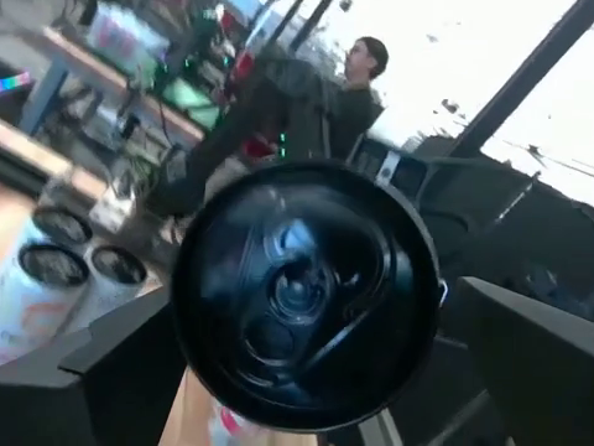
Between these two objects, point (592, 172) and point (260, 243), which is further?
point (592, 172)

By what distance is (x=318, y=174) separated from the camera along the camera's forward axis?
0.296ft

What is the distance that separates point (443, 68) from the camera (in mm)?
3235

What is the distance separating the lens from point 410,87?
10.925 ft

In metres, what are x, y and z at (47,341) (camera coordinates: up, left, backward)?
(-0.101, 0.213, -0.338)

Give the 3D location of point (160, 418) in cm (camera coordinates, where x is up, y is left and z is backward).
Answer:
(-4.1, 2.9, -8.4)

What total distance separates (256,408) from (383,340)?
0.106ft

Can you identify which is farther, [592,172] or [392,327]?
[592,172]

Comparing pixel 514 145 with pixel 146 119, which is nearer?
pixel 146 119

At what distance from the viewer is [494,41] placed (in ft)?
10.04

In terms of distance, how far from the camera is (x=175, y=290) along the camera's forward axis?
90 millimetres

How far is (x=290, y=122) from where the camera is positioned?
1.536 feet

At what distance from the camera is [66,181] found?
69.2 cm

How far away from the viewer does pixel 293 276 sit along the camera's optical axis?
0.294ft

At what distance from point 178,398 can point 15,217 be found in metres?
0.34

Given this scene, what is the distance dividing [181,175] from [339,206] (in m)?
0.56

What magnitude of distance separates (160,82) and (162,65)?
109 millimetres

